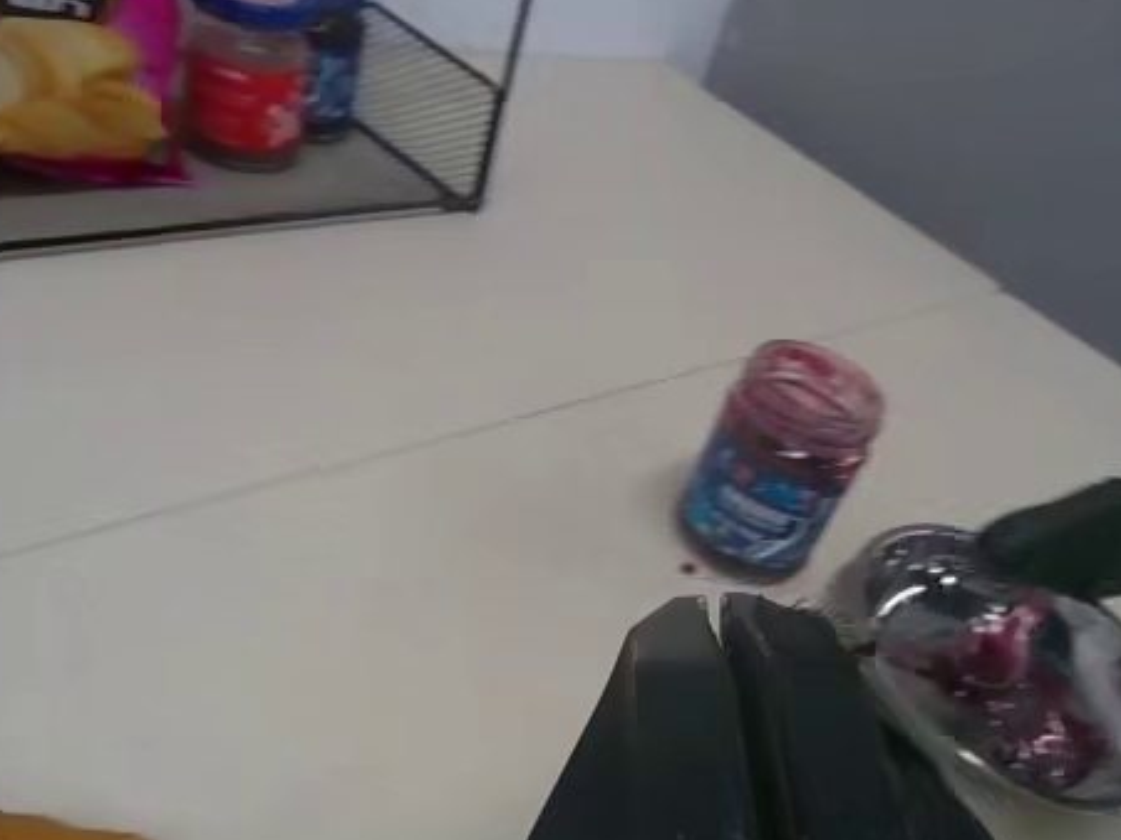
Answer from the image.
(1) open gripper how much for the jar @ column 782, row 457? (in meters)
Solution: 0.051 m
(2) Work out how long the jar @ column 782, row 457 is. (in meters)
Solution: 0.090 m
